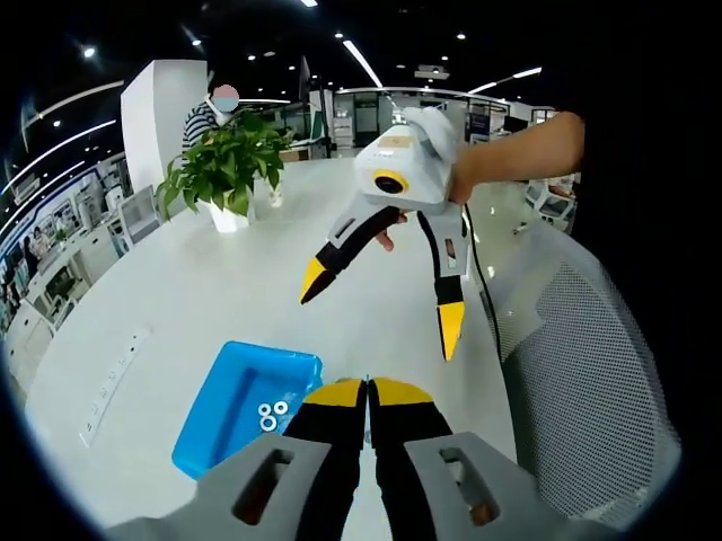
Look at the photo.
### Based on this photo, what's the distance between the surface at (491, 94) and the surface at (364, 118)? (in feet) Answer in JSON.
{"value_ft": 11.2}

### What's the extra depth of the surface at (362, 83) beyond the surface at (417, 167)? (in feet) Answer in JSON.
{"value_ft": 14.5}

### What is the depth value of the surface at (280, 111)? (in feet) Answer in JSON.
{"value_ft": 15.5}

### Distance of the surface at (333, 245) from the lens? (in feet) Answer in JSON.
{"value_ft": 0.8}

### Could you tell me how far apart the surface at (282, 107) and the surface at (333, 245) really are? (in feet) Answer in JSON.
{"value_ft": 20.8}

### Based on this photo, what's the distance between the surface at (417, 167) and the surface at (362, 83)? (in feet) Answer in JSON.
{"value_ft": 20.9}

### What's the depth to the surface at (282, 107)? (in feet) Answer in JSON.
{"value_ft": 15.3}

### Give me the range from the camera to the surface at (364, 118). (in feet) Answer in JSON.
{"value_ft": 17.2}

